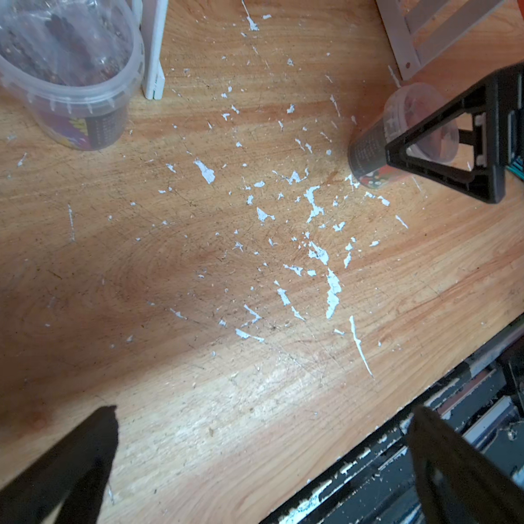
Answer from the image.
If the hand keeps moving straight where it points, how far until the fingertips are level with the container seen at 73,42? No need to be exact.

Close to 11 centimetres.

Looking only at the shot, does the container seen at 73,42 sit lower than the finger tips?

No.

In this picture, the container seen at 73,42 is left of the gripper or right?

Left!

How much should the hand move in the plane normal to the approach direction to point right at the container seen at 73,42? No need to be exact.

Move the gripper 9 centimetres left and 11 centimetres up.

